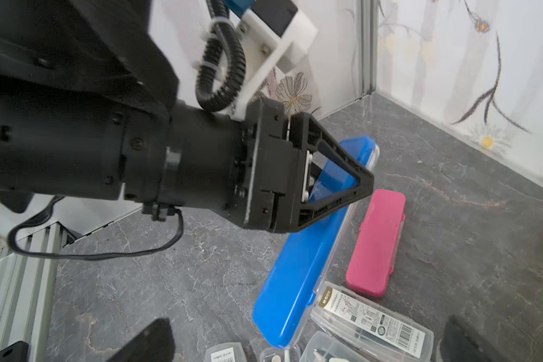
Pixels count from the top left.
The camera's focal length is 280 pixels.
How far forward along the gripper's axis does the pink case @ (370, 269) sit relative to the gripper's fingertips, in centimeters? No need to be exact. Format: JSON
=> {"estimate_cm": 21}
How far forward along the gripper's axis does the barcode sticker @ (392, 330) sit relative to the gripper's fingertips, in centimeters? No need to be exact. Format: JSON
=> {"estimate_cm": 13}
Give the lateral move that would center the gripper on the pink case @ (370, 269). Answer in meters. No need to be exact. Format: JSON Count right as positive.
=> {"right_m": 0.09}
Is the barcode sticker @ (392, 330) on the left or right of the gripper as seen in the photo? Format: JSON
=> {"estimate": "right"}
